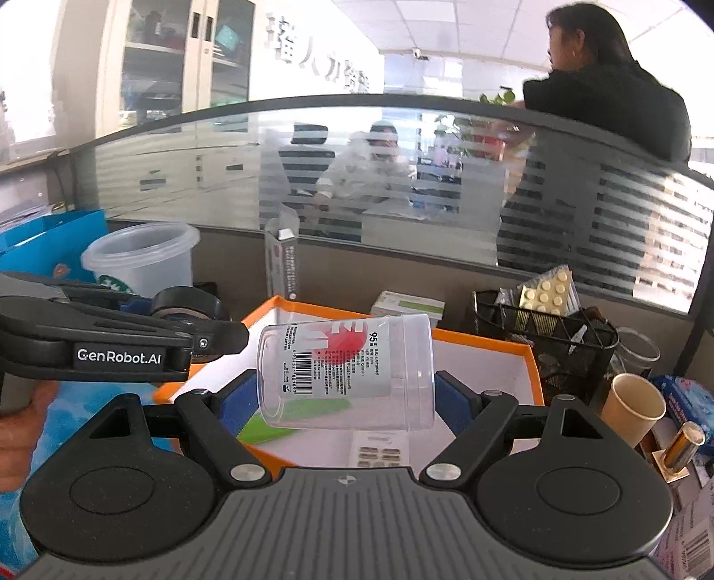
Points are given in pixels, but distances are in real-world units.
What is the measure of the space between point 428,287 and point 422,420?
353 millimetres

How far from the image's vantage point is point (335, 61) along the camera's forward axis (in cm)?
264.4

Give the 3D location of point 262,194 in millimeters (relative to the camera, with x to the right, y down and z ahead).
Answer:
(-130, -163, 504)

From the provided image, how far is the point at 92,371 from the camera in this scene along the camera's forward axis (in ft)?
0.281

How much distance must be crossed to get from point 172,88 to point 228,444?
1.210m

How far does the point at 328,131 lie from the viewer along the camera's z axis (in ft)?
1.399

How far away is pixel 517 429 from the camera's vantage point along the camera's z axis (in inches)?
3.12

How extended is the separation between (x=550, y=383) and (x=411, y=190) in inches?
12.10

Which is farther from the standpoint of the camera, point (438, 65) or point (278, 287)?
point (438, 65)

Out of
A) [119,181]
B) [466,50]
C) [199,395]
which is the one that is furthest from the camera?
[466,50]

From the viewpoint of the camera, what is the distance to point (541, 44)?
239.1cm

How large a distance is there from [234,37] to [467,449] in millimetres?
1634

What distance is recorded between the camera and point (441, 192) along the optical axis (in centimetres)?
40.9

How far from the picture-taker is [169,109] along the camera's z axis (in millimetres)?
877

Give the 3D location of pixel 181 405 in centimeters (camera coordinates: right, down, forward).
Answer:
(-4.4, 2.9, 7.9)

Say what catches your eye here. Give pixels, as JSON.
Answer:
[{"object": "clear plastic jar", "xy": [346, 370]}, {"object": "black wire basket", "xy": [542, 333]}, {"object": "green card", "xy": [266, 430]}, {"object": "striped glass partition", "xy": [402, 179]}, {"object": "paper cup", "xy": [634, 408]}]

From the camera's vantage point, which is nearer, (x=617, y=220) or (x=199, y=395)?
(x=199, y=395)

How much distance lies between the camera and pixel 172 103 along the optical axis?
34.55 inches
